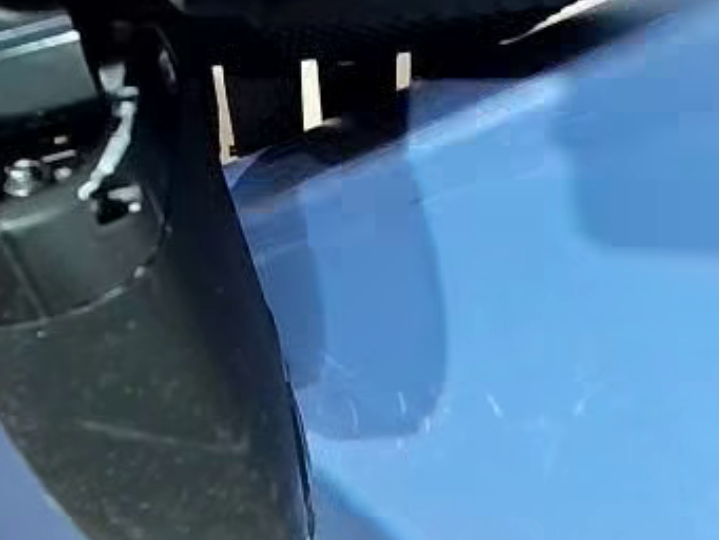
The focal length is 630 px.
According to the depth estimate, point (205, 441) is 2.8 inches from the camera.
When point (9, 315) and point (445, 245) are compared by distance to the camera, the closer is point (9, 315).
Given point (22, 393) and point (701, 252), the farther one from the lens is point (701, 252).
